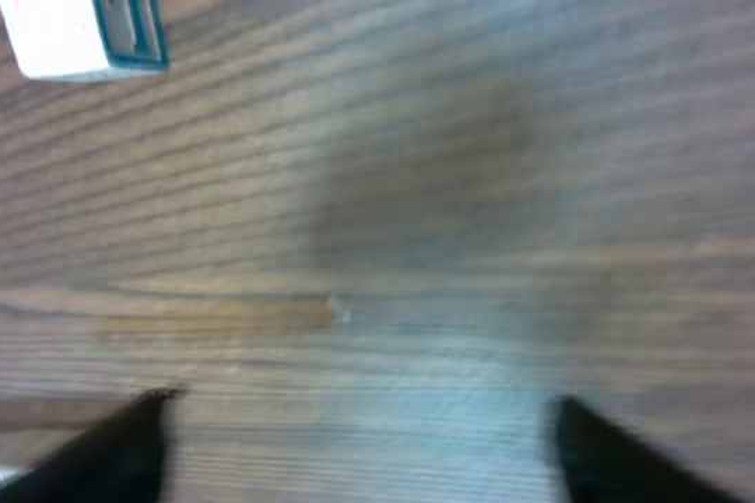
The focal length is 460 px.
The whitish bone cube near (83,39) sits 0.129 m from the camera.
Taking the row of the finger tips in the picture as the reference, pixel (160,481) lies below it.
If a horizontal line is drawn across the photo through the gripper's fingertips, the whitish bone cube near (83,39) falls above it.
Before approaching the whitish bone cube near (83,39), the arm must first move 0.083 m to the left and 0.072 m up.
